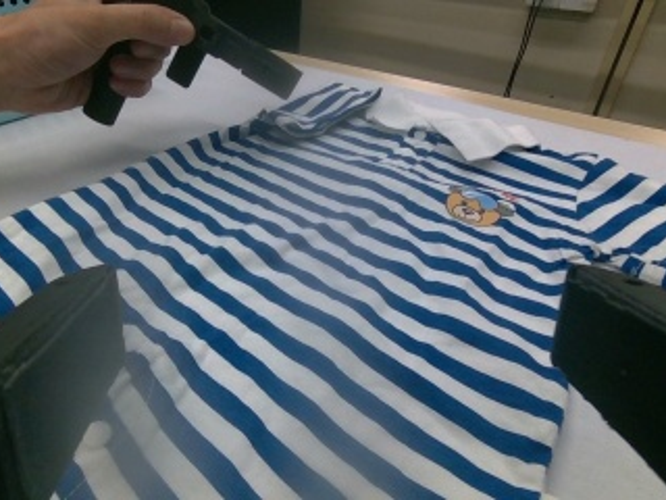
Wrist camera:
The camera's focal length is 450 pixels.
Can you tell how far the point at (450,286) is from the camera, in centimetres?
22 cm or so.
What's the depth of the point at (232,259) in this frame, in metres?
Maybe 0.23 m.
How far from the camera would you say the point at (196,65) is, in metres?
Somewhere near 0.30 m.
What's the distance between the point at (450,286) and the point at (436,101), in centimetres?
27 cm or so.
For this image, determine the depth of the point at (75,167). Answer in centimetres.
The point at (75,167) sits about 32 cm away.
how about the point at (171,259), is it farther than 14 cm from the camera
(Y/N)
Y
